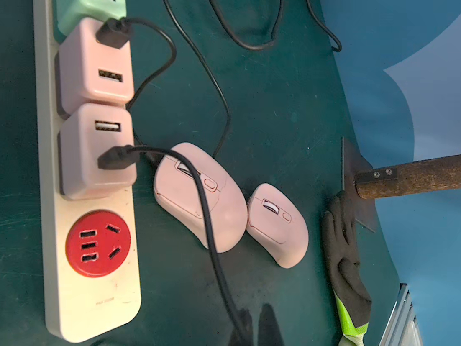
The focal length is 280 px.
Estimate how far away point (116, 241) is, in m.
0.18
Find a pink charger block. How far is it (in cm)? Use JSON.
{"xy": [96, 78], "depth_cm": 14.0}
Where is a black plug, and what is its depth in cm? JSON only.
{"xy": [118, 158], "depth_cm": 13.4}
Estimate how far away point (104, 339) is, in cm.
18.7
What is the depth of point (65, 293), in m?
0.15
